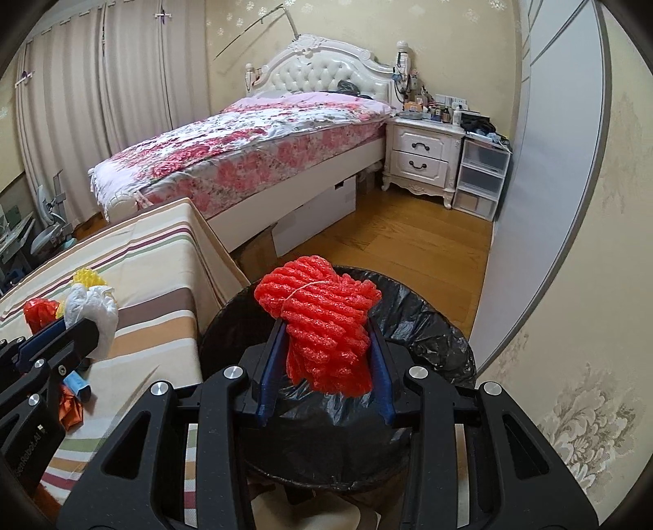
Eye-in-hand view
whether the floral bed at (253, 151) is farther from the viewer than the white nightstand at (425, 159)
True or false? False
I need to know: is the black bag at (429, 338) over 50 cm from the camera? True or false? False
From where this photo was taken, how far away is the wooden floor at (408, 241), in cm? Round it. The camera is 131 cm from the wooden floor at (408, 241).
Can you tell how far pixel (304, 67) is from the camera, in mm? About 1840 mm from the camera.
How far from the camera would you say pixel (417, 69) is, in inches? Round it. Looks like 56 in.
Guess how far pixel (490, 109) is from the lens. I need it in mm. Estimated at 1301 mm.
